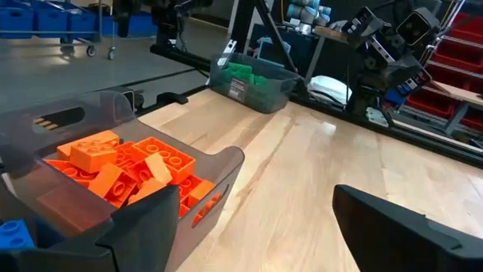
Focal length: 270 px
Input: How far laterally do the gripper fingers have to travel to be aligned with the blue block at pixel (6,237)?
Output: Left by 15.5 cm
Input: please estimate depth for the blue block at pixel (6,237)
Output: About 16.8 cm
Input: Looking through the gripper camera, what's the vertical distance between the gripper's aim line and the blue block at pixel (6,237)?
Output: Down by 5.5 cm
